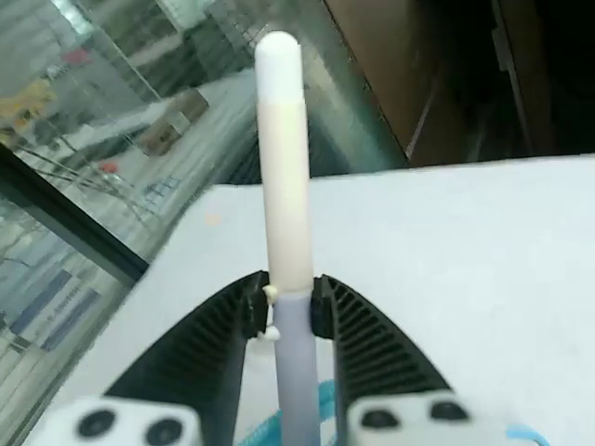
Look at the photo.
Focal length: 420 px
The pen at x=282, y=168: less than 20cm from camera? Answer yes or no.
Yes
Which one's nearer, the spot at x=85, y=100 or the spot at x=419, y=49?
The spot at x=85, y=100
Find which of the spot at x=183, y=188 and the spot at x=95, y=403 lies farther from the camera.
The spot at x=183, y=188
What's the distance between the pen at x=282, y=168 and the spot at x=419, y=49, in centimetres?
~138.7cm
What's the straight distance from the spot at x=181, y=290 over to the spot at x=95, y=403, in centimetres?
~52.7cm
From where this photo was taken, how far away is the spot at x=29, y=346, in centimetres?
~60.7cm
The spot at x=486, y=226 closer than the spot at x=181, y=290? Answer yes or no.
Yes
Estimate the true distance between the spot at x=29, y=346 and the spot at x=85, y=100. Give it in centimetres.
~37.8cm
